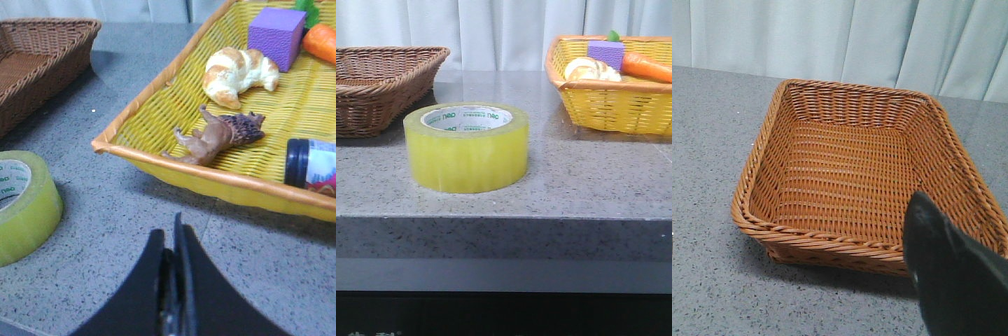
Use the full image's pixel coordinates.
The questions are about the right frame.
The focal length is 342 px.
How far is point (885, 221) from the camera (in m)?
0.371
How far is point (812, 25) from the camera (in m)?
0.671
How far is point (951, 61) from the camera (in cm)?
68.8
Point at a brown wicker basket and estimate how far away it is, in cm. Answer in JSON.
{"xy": [867, 176], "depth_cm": 43.7}
